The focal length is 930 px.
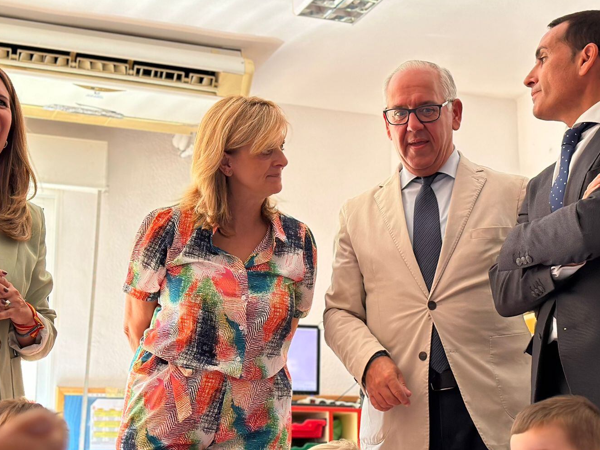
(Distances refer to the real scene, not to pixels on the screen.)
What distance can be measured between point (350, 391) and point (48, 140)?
7.04 feet

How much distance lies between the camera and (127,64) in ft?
14.7

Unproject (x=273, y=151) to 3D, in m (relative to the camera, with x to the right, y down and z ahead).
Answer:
(-0.06, -0.18, 2.29)

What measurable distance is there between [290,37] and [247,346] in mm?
2764

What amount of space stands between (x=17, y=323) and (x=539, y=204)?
1209 mm

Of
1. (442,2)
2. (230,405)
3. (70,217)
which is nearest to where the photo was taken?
(230,405)

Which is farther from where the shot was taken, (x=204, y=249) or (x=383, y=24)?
(x=383, y=24)

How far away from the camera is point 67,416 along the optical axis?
189 inches

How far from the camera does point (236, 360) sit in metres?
2.07

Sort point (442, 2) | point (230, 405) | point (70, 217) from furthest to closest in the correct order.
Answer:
point (70, 217) > point (442, 2) > point (230, 405)

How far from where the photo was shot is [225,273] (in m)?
2.15

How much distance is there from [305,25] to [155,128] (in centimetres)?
102

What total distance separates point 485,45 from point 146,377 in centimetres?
319

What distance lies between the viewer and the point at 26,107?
4.65 m

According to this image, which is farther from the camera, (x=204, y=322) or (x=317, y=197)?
(x=317, y=197)

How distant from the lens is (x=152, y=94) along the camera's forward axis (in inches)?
179

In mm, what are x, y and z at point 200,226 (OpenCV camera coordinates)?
(-233, 3, 2197)

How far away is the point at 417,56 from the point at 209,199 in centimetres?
291

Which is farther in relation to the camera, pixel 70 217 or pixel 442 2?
pixel 70 217

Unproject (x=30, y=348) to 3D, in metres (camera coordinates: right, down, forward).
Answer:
(-0.62, 0.28, 2.15)

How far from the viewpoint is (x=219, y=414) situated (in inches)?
79.7

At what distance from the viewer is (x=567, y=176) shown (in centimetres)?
208

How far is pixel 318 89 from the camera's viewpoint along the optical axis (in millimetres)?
5272
